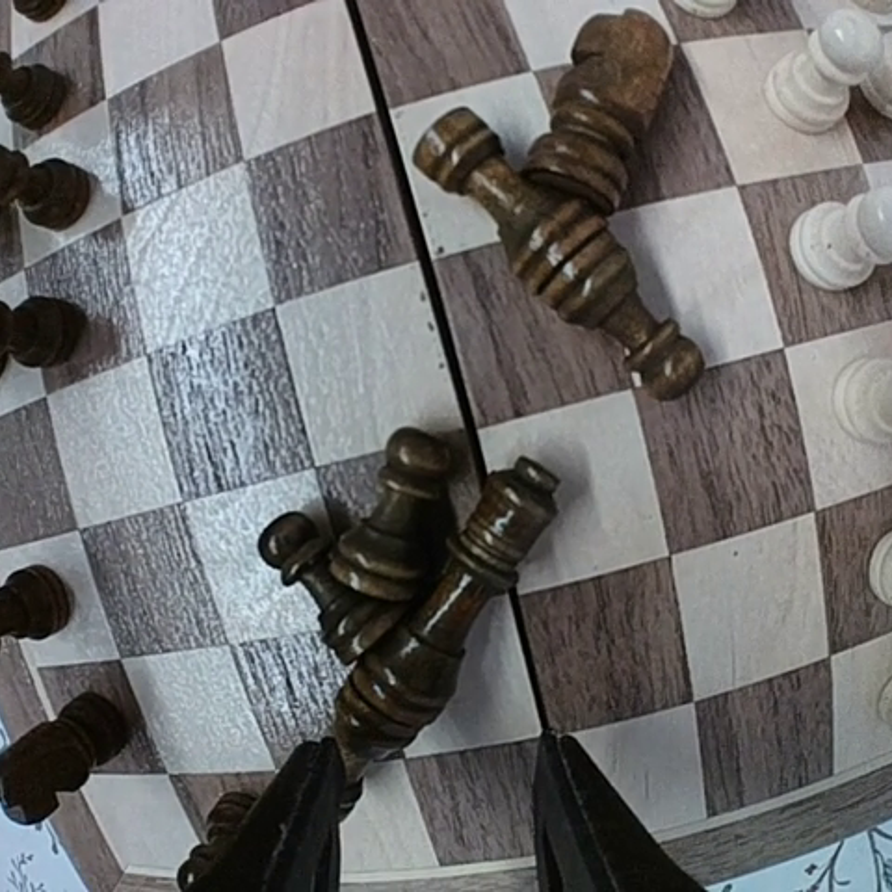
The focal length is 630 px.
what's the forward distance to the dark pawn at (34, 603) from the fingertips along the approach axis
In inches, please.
approx. 1.2 inches
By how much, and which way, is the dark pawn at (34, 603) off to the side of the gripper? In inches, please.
3.4 inches to the left
